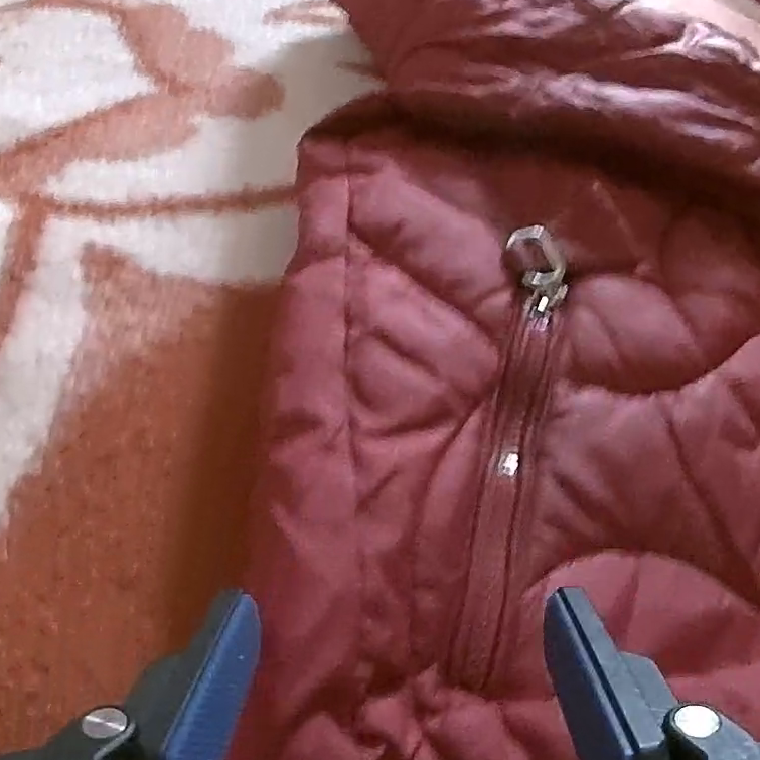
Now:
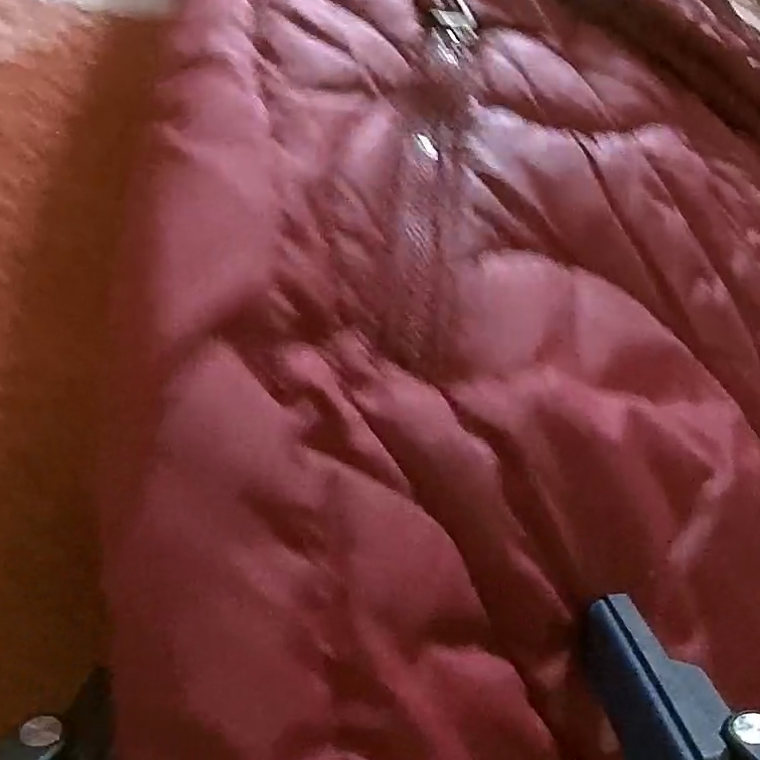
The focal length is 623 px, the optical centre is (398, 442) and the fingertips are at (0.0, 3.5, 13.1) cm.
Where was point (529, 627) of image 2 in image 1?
out of view
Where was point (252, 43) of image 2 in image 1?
[345, 385]
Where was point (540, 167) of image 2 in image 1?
[614, 453]
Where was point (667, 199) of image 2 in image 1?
[750, 438]
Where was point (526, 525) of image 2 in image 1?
out of view
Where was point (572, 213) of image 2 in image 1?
[643, 499]
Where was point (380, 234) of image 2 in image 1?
[453, 577]
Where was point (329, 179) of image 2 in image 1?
[408, 540]
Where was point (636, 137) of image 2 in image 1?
[725, 368]
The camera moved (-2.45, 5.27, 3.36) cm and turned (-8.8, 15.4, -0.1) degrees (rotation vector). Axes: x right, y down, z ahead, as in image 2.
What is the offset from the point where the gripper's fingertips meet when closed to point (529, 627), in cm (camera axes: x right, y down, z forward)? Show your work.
In image 1: out of view, so can't triangulate
Depth by eye ~ 10.5 cm
Right of the camera ~ 2.3 cm
Down from the camera ~ 3.3 cm
From the fingertips = (right, down, depth) - fingertips = (2.3, 3.3, 10.5) - (0.0, 3.5, 13.1) = (2.3, -0.2, -2.6) cm
If I closed now, would that point be between the fingertips? maybe
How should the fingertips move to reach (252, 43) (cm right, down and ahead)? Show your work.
In image 1: (345, 385)
Lens distortion: too large to triangulate
Depth by eye ~ 12.2 cm
Right of the camera ~ -3.5 cm
Down from the camera ~ -9.4 cm
From the fingertips = (right, down, depth) - fingertips = (-3.5, -9.4, 12.2) - (0.0, 3.5, 13.1) = (-3.5, -12.9, -0.9) cm
If I closed now, would that point be between the fingertips? no
